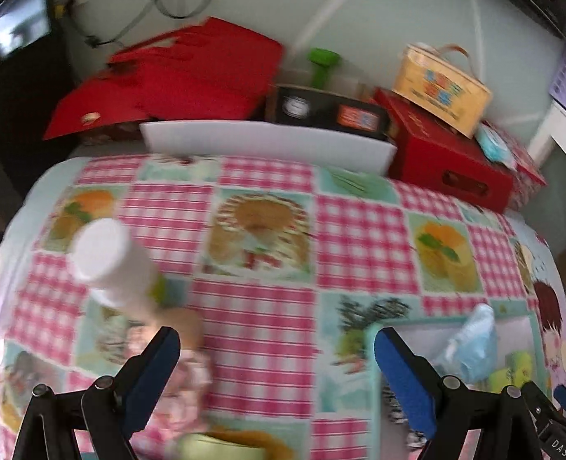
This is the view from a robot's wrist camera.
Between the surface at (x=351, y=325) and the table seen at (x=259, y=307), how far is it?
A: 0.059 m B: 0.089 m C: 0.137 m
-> B
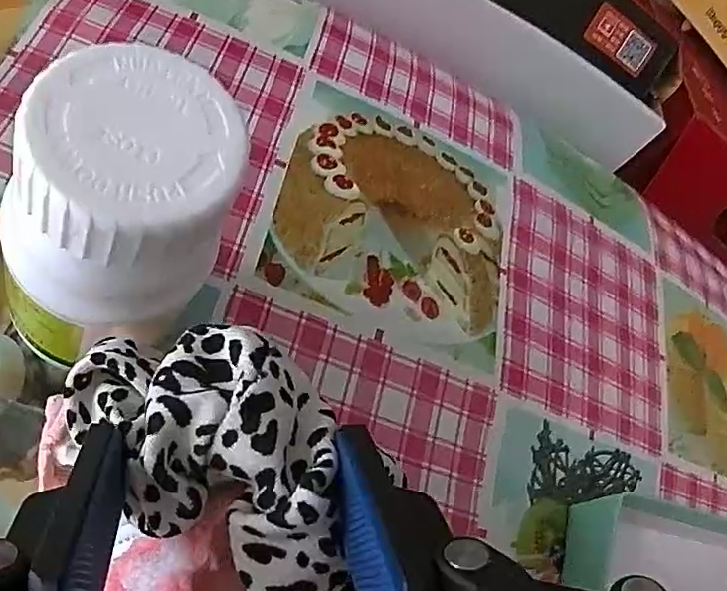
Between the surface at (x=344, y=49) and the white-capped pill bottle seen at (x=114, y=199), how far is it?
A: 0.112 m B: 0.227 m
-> B
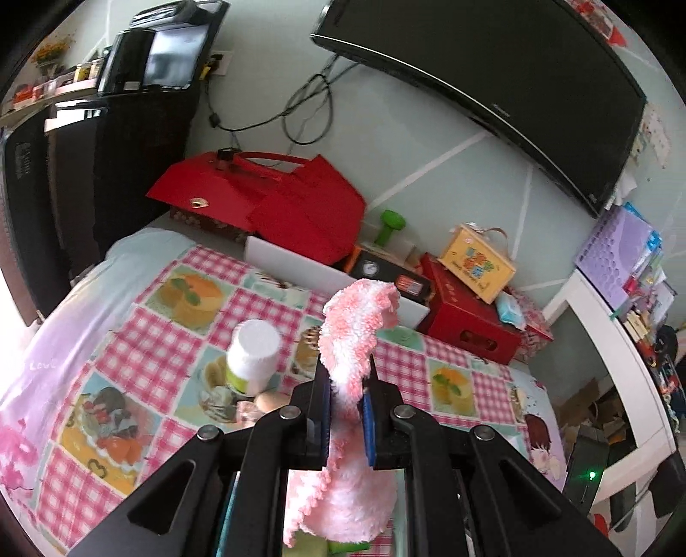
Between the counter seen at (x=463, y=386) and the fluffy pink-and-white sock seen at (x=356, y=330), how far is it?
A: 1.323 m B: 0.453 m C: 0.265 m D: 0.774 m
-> B
